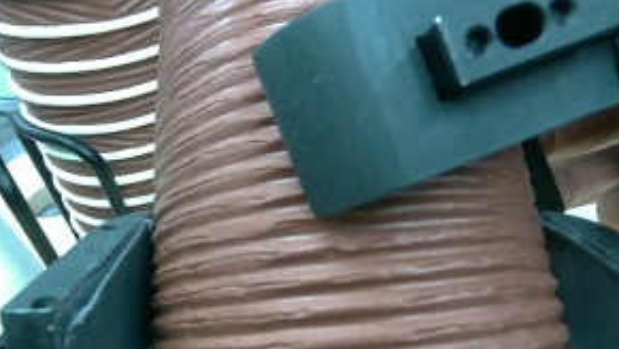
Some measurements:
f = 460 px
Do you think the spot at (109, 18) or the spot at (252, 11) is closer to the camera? the spot at (252, 11)
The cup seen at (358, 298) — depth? 0.058 metres
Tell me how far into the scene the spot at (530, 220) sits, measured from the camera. 0.073 metres
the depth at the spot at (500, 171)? 0.070 metres
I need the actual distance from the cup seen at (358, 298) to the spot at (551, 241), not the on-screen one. 0.041 metres
